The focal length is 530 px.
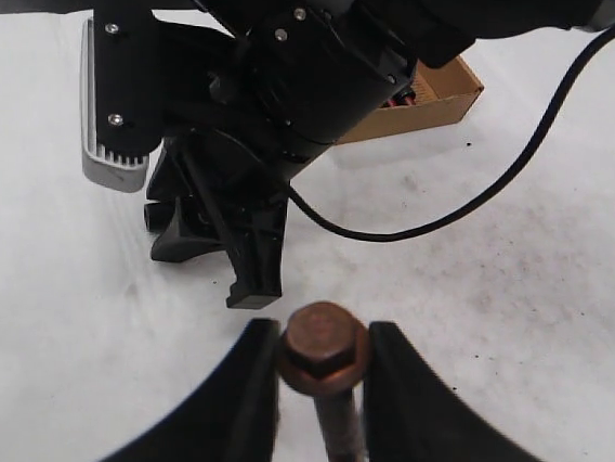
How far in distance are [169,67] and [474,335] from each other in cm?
25.3

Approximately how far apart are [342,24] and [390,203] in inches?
8.25

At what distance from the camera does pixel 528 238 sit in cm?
41.7

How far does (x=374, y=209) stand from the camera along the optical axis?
0.398 metres

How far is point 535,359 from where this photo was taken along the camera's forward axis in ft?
1.161

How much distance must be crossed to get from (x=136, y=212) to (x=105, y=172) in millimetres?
147

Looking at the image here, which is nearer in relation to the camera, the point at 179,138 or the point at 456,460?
the point at 456,460

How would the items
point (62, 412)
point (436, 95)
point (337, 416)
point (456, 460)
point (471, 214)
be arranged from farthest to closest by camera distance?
point (436, 95), point (471, 214), point (62, 412), point (337, 416), point (456, 460)

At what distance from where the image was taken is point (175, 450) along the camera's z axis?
6.9 centimetres

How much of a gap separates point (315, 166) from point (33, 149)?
0.196m

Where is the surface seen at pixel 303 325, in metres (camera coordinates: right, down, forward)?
(-0.001, 0.020, 0.111)

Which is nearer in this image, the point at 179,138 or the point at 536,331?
the point at 179,138

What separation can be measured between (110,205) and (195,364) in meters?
0.122

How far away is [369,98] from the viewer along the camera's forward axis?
22.6 centimetres

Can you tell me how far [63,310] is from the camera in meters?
0.302

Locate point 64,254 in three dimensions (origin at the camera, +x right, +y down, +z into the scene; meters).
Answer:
(-0.144, 0.014, 0.323)

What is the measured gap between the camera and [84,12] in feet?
1.496

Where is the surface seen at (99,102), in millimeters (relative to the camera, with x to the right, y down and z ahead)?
(-79, -48, 203)

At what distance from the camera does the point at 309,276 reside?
1.152 ft

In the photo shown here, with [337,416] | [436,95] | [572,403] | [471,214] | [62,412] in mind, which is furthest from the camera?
[436,95]

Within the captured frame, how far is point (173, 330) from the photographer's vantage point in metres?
0.310

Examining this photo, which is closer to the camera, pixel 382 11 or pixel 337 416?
pixel 337 416

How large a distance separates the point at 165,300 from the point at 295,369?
8.92 inches
